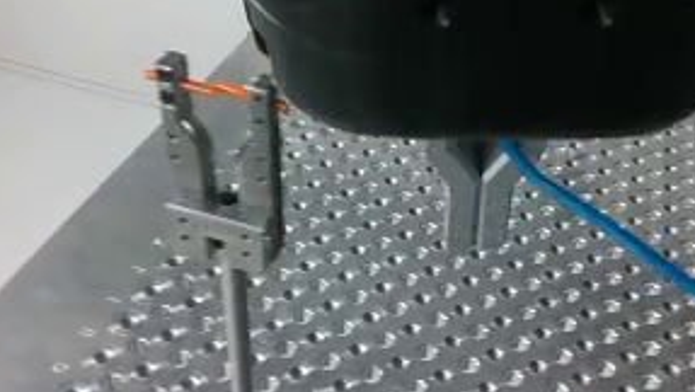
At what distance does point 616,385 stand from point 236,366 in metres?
0.170

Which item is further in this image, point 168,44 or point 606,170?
point 168,44

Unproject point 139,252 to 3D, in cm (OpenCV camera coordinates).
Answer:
(-10.1, 2.8, 37.3)

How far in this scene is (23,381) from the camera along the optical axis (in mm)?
318

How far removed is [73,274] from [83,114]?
50.54 inches

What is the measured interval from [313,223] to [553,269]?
0.129 metres

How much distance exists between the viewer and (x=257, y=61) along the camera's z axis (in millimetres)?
510

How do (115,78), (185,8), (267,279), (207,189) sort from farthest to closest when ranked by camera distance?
(115,78)
(185,8)
(267,279)
(207,189)

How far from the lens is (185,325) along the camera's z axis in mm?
341

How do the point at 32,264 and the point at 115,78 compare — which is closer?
the point at 32,264

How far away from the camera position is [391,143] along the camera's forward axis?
0.448m

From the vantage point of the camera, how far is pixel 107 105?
5.233ft

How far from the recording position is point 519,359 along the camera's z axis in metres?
0.333

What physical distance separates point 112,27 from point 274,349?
1.304 metres

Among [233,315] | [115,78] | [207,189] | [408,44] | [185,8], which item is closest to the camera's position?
[408,44]

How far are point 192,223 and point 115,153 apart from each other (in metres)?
1.326

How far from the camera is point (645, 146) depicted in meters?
0.460

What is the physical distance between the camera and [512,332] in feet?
1.128

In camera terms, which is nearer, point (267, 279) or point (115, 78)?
point (267, 279)

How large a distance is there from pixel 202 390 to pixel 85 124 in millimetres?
1328

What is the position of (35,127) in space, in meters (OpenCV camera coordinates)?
(-0.613, -0.137, 1.525)

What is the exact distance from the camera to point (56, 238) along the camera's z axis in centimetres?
37.8

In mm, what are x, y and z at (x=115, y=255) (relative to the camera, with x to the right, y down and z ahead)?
(-112, 29, 372)
